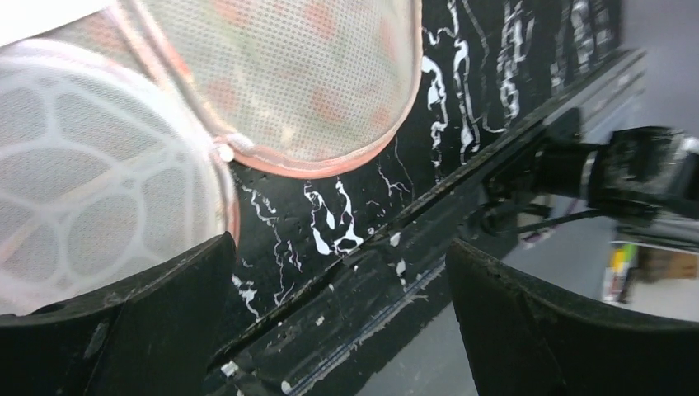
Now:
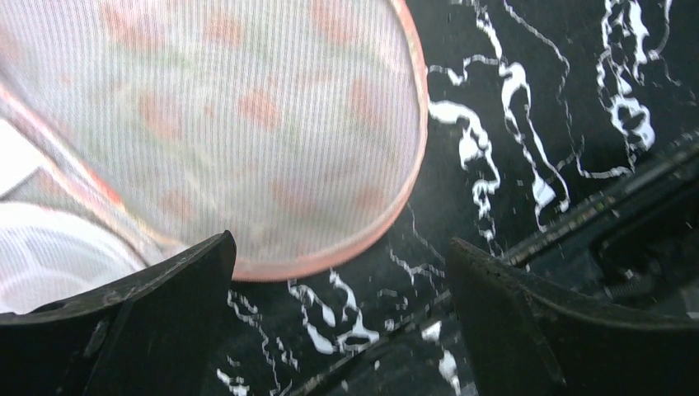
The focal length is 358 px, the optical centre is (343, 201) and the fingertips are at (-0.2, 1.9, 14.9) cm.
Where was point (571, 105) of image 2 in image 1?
[485, 79]
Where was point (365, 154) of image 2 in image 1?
[383, 80]
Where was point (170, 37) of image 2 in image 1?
out of view
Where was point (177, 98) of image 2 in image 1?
out of view
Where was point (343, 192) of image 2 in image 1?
[365, 108]
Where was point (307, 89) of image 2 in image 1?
[355, 11]
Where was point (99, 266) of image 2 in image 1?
[145, 141]
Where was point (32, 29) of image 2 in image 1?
out of view
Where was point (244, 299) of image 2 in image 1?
[266, 200]
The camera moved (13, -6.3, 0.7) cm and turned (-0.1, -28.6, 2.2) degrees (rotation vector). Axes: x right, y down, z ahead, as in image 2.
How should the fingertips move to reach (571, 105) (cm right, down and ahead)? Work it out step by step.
Same point in image 1: (485, 79)
Lens distortion: small
Without the rotation = (485, 79) rotated by (0.1, 28.6, -2.2) degrees = (765, 11)
Shift in x = 765 − 571 = 194 px
Pixels from centre = 765 − 343 = 422 px
Depth = (focal length × move right − pixels from centre × move ahead) / shift = (358 × 13 − 422 × 0.7) / 194 = (4654 − 295.4) / 194 = 4358.6 / 194 = 22.5 cm
Right of the camera ≈ 14.6 cm
Down from the camera ≈ -6.1 cm
From the fingertips = (right, down, depth) − fingertips = (14.6, -6.1, 22.5) − (-0.2, 1.9, 14.9) = (14.8, -8.0, 7.6) cm
Between the fingers? no
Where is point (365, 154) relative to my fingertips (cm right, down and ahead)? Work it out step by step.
Same point in image 1: (383, 80)
Lens distortion: small
Without the rotation = (383, 80) rotated by (0.1, 28.6, -2.2) degrees = (587, 48)
Shift in x = 587 − 365 = 222 px
Pixels from centre = 587 − 343 = 244 px
Depth = (focal length × move right − pixels from centre × move ahead) / shift = (358 × 13 − 244 × 0.7) / 222 = (4654 − 170.8) / 222 = 4483.2 / 222 = 20.2 cm
Right of the camera = (x − centre x) × depth / focal length = (365 − 343) × 20.2 / 358 = 1.2 cm
Down from the camera = (y − centre y) × depth / focal length = (154 − 201) × 20.2 / 358 = -2.7 cm
From the fingertips = (right, down, depth) − fingertips = (1.2, -2.7, 20.2) − (-0.2, 1.9, 14.9) = (1.4, -4.6, 5.3) cm
Between the fingers? no
